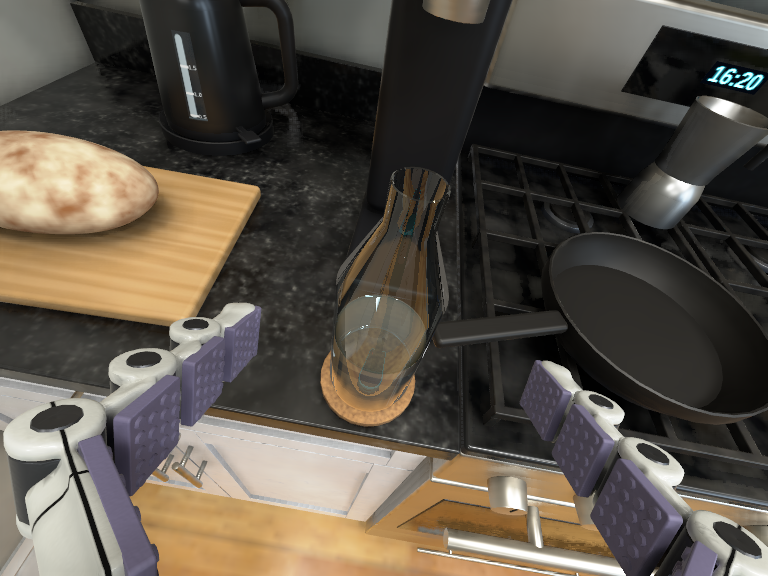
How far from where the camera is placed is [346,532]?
3.315ft

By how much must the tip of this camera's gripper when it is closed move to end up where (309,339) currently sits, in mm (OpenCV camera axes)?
(-85, 26, 221)

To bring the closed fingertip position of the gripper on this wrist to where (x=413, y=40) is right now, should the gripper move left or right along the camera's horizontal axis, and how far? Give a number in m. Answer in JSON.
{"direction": "right", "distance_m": 0.024}

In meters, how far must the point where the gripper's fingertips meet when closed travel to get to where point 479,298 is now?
0.32

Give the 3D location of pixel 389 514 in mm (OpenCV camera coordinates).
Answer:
(11, 433, 653)

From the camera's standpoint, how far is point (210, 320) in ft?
0.39

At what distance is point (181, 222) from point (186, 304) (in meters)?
0.13

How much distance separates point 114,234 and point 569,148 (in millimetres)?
756

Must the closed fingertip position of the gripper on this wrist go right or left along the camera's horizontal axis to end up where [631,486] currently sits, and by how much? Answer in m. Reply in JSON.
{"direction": "right", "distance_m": 0.058}

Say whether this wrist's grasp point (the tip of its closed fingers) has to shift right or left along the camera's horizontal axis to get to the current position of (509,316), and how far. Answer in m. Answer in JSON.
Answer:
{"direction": "right", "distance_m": 0.118}

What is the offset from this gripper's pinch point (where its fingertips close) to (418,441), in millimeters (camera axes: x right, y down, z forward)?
(27, 113, 171)

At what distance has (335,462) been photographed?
0.50m

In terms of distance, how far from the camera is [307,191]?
0.53m

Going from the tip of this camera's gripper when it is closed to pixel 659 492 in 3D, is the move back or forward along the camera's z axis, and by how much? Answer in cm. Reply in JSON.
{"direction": "back", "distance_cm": 6.3}

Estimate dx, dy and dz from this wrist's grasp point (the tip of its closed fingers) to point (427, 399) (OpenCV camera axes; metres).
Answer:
(0.039, 0.083, 0.198)

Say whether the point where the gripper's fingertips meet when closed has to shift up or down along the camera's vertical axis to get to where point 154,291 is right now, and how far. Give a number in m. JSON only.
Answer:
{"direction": "up", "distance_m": 0.026}

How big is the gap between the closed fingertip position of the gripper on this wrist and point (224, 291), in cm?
30.8

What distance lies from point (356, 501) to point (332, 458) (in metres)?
0.31

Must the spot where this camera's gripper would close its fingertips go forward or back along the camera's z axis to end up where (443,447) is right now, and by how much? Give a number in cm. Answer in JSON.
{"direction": "forward", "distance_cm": 17.1}

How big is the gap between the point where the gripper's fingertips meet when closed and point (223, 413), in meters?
0.25
